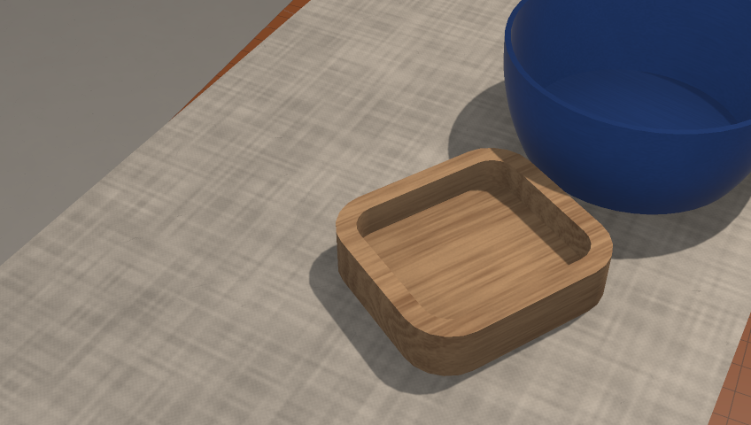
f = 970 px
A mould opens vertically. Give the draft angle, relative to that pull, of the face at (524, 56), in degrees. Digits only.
12
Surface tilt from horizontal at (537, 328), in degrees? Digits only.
90
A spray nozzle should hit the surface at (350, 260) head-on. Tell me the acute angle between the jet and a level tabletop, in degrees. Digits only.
1
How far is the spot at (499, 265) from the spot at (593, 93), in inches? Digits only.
5.1
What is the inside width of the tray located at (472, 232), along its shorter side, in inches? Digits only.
2.6
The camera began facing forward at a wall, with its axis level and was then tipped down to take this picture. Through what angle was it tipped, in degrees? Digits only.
43
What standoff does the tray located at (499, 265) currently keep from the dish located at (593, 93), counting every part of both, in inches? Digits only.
0.3
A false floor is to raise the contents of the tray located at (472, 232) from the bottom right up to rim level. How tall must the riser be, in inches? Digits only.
0.5
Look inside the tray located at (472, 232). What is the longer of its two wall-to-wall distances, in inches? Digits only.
2.9
